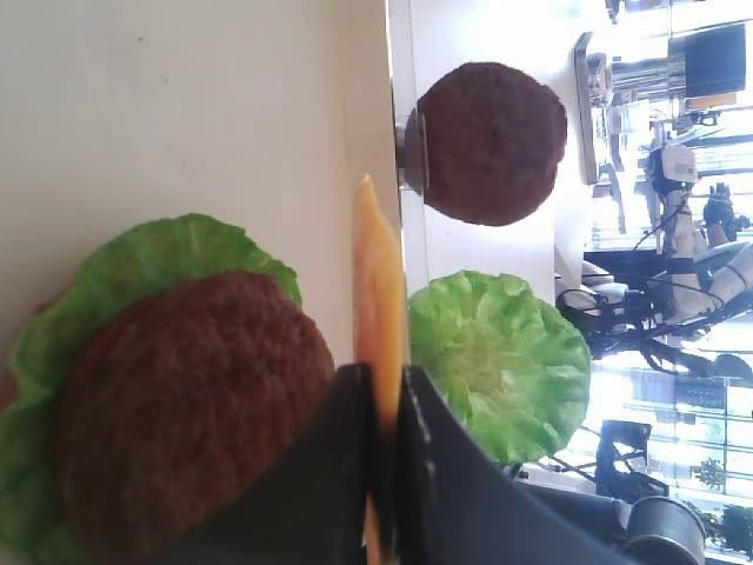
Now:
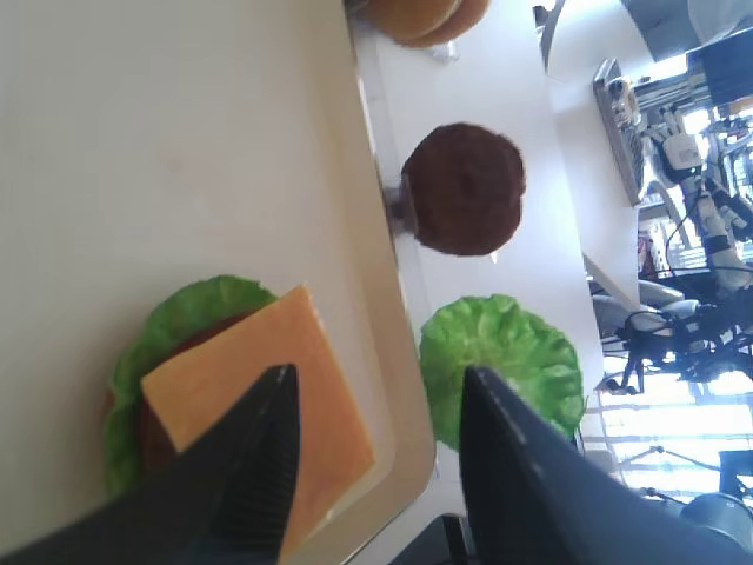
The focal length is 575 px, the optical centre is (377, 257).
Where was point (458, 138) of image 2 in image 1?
[492, 80]
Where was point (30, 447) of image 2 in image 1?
out of view
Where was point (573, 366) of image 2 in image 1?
[584, 369]
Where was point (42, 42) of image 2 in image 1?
out of view
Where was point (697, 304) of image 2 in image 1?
[626, 289]
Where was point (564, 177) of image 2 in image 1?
hidden
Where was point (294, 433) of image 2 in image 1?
on the gripper
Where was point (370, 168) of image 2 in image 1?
[385, 99]
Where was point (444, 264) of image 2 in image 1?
[435, 227]
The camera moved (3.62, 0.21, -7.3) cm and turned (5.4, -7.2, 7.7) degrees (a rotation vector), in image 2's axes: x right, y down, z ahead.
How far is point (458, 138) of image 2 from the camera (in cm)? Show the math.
In image 1: (492, 80)
Lens distortion: small
Without the rotation = (492, 80) rotated by (-5.4, 7.2, -7.7) degrees = (544, 115)
Disparity in x = 544 - 458 = 86 px
Pixels from centre = 544 - 377 = 167 px
Depth = (focal length * move right - pixels from centre * move ahead) / disparity = (575 * 3.62 - 167 * (-7.3)) / 86 = (2081.5 - (-1219.1)) / 86 = 3300.6 / 86 = 38.4 cm
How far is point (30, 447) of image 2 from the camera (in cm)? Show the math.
In image 1: out of view, so can't triangulate
Depth: about 20.9 cm
